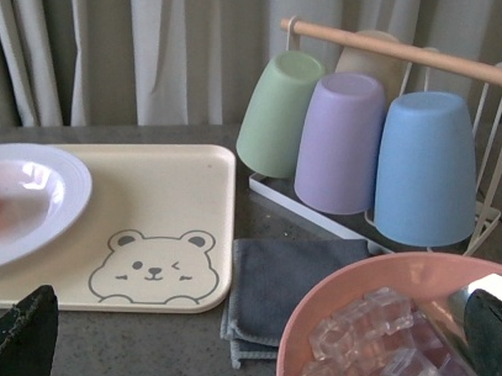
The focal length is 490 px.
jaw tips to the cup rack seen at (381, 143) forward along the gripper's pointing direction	281 mm
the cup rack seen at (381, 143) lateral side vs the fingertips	right
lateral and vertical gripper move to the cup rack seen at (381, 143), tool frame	right: 118 mm / down: 92 mm
